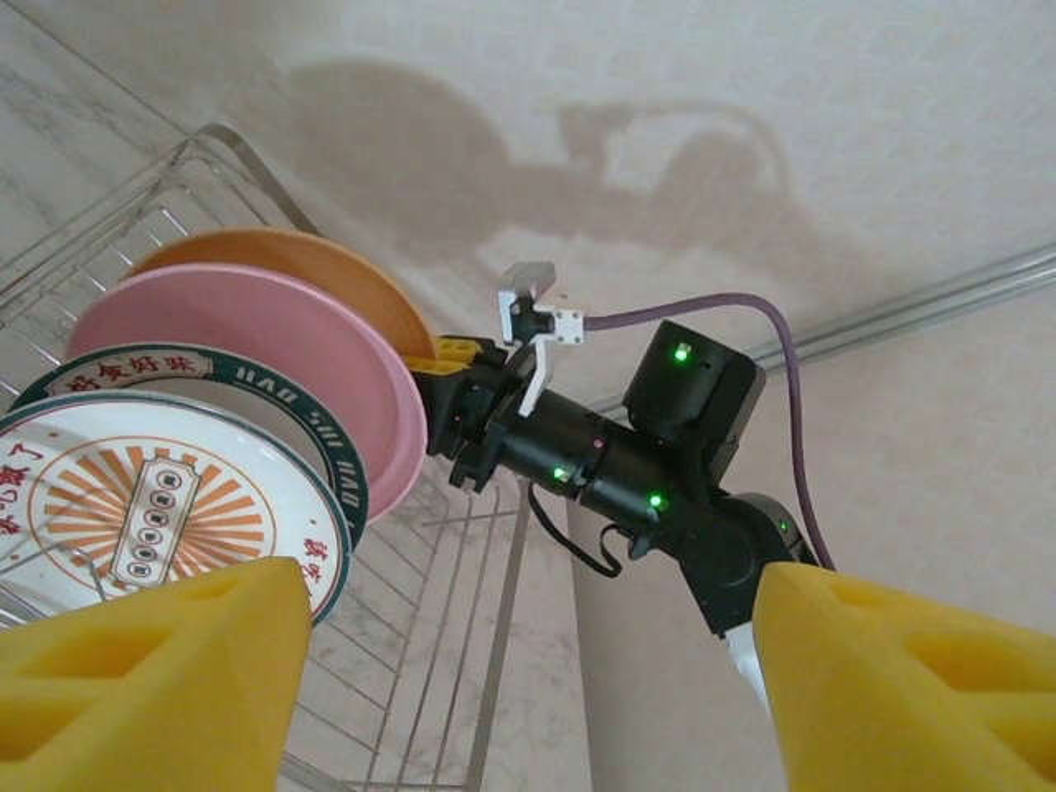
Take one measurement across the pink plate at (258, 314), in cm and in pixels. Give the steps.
True size ≈ 17.5 cm
Edge pixels: (121, 285), (424, 446)
Size in the image = √((424 - 121)² + (446 - 285)²) = 343 px
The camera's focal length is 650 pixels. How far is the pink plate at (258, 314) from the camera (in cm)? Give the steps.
Depth = focal length × true size / size in the image = 650 × 17.5 / 343 = 33.2 cm
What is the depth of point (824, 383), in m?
0.84
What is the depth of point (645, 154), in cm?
58.0
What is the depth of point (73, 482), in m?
0.30
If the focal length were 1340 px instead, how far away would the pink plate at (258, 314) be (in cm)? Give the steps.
Depth = focal length × true size / size in the image = 1340 × 17.5 / 343 = 68.4 cm
